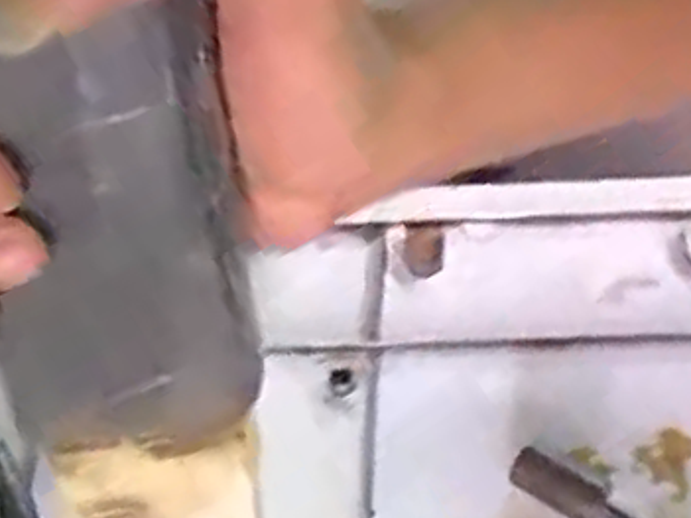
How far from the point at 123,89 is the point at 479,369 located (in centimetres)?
30.0

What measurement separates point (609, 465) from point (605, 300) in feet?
0.25

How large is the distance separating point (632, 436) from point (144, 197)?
285mm

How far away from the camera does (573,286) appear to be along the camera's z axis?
515 millimetres

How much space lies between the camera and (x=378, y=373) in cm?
50.4

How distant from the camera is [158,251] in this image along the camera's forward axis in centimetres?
25.5

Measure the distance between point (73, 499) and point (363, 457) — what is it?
19.7 cm

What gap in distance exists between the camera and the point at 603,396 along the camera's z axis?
1.590 ft

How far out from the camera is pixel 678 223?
52.5 cm

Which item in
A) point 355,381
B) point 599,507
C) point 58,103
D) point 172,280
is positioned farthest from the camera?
point 355,381

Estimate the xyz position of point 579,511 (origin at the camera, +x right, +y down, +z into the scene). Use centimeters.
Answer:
(8.7, 9.3, 44.6)

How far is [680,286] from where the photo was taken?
1.667ft

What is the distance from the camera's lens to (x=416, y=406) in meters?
0.49

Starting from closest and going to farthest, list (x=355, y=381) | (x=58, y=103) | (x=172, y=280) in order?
(x=58, y=103)
(x=172, y=280)
(x=355, y=381)

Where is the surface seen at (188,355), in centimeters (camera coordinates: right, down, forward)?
(-3.4, 2.1, 27.2)

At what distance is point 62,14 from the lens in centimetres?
20.0

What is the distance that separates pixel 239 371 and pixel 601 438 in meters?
0.24

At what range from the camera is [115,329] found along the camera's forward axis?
0.868ft

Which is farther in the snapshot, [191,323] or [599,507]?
[599,507]

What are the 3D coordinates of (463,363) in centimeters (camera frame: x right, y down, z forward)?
(5.0, 4.3, 50.4)

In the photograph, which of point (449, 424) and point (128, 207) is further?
point (449, 424)

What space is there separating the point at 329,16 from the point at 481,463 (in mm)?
282

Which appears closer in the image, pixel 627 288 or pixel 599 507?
pixel 599 507
